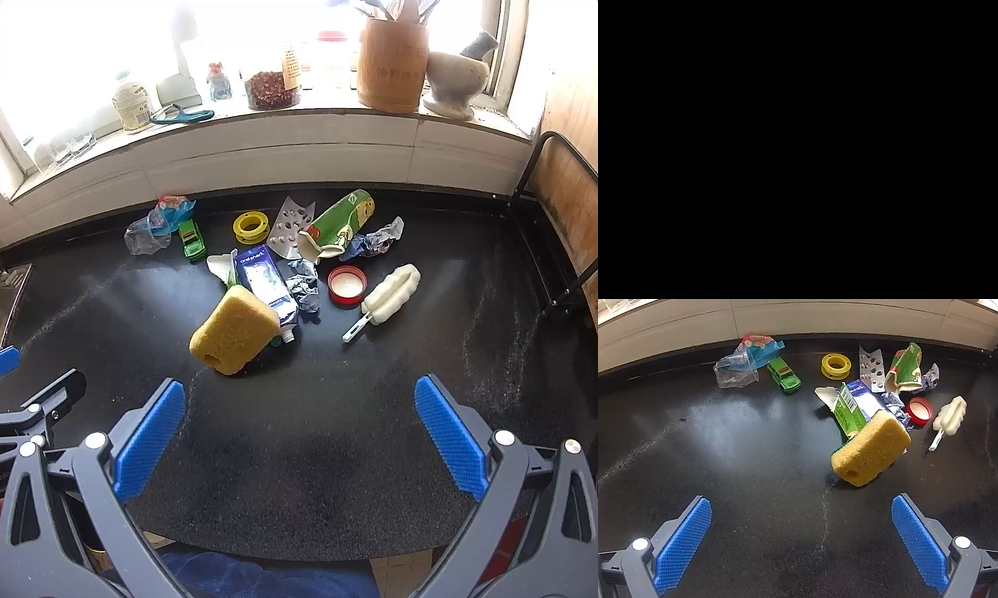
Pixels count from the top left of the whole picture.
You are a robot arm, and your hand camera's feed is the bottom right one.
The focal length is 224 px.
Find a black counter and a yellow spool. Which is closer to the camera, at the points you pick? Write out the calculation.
Black counter: at (724, 460), depth ≈ 33.4 cm
Yellow spool: at (835, 365), depth ≈ 42.5 cm
Comparison: 33.4 < 42.5
Closer to the camera: black counter
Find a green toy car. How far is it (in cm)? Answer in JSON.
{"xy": [784, 375], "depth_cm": 38.8}
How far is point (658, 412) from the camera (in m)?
0.38
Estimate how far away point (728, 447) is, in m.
0.34
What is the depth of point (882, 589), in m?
0.24
